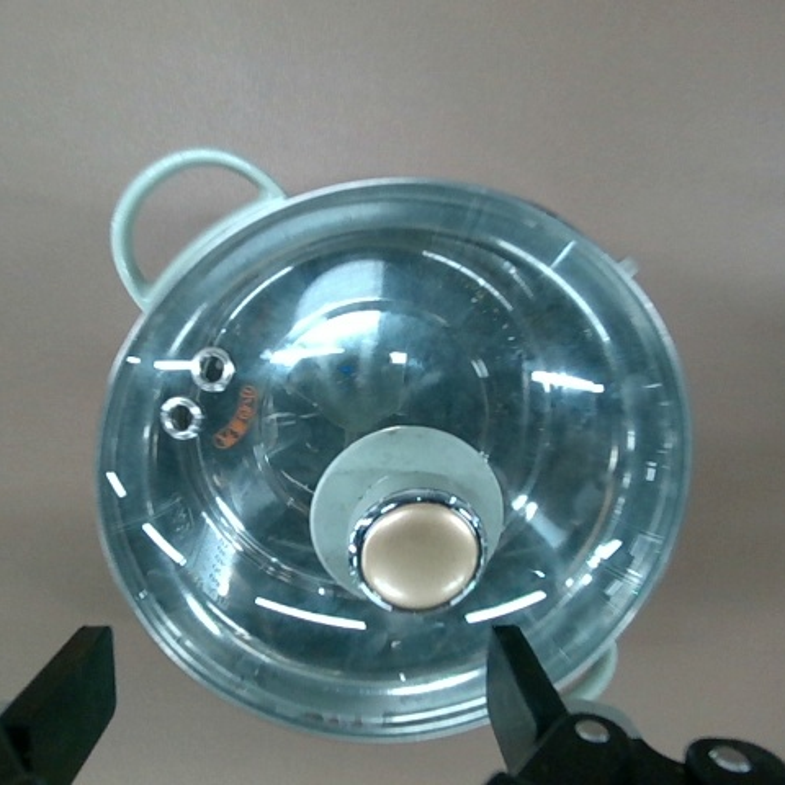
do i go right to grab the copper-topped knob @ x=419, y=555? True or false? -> True
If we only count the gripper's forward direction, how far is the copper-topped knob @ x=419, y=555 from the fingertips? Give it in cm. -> 4 cm
